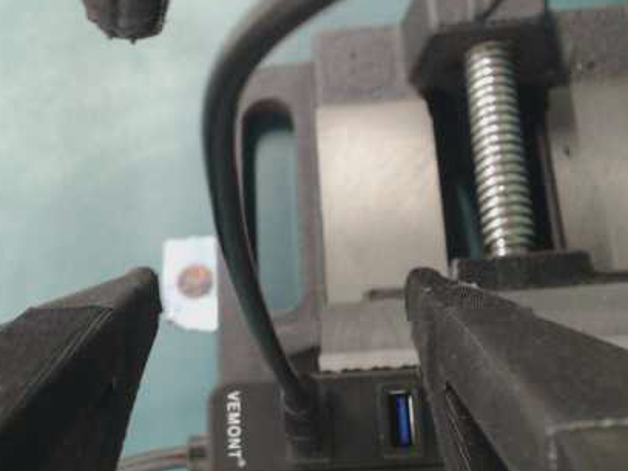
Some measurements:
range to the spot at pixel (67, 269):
30.6 centimetres
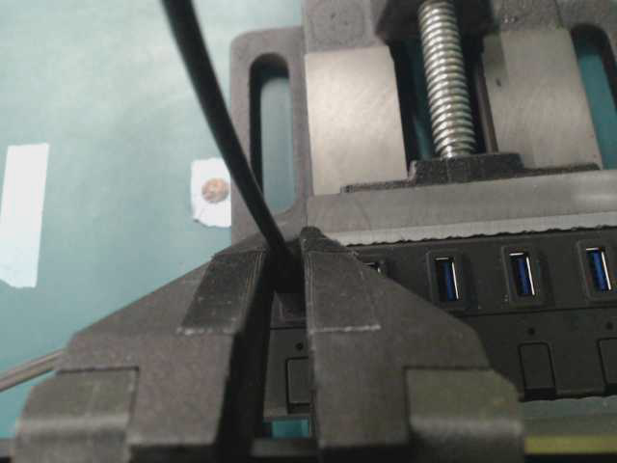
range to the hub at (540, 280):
17.1 centimetres
